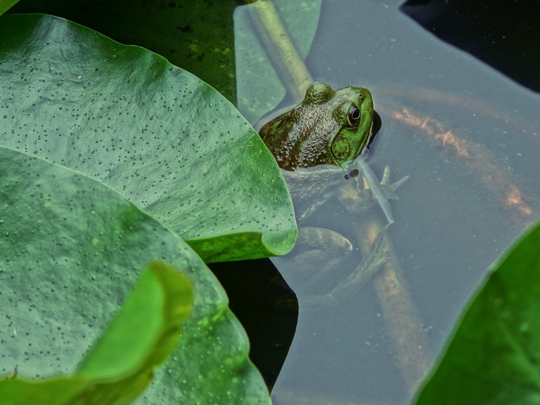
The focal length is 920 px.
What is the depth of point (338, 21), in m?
0.49
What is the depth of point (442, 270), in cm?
42.5
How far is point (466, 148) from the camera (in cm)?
45.4
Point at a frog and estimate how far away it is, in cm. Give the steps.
Location: (319, 177)
Edge pixels: (323, 83), (328, 302)
Size in the image = sqrt((328 - 323)^2 + (302 - 83)^2) = 219 px
True size ≈ 11.5 cm
Depth = focal length * true size / size in the image = 920 * 11.5 / 219 = 48.3 cm
